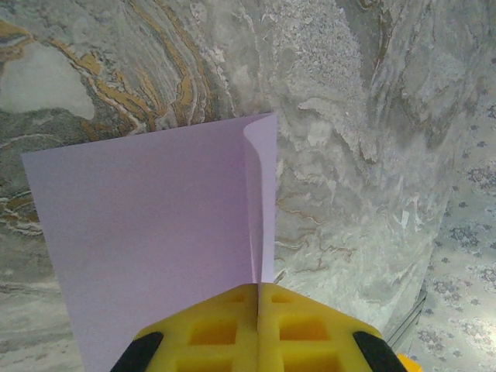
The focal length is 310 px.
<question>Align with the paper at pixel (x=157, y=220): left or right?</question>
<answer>left</answer>
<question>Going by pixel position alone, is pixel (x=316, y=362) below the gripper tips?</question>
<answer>yes</answer>
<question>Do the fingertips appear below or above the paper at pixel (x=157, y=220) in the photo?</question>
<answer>below</answer>
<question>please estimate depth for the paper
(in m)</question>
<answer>approximately 0.11m</answer>
